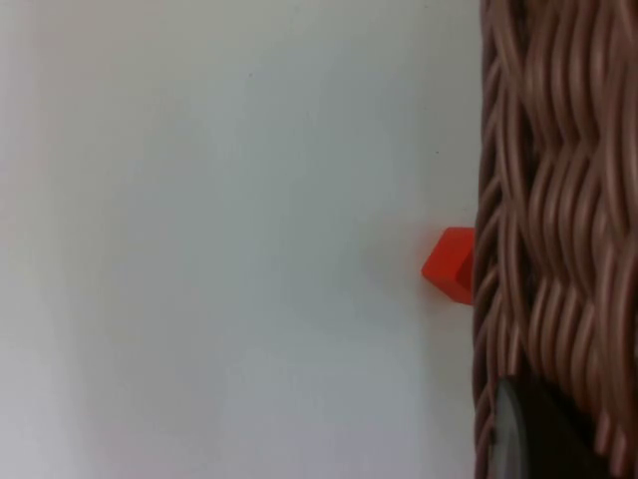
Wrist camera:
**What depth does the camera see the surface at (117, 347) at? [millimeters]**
Around 263 millimeters.

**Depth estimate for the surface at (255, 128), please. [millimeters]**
The camera is 285 millimeters from the surface at (255, 128).

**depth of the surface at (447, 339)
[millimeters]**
About 326 millimeters.

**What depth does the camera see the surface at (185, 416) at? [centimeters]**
Roughly 27.4 centimeters from the viewpoint.

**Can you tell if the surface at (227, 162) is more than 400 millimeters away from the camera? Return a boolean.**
false

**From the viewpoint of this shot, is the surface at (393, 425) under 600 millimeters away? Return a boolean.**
true

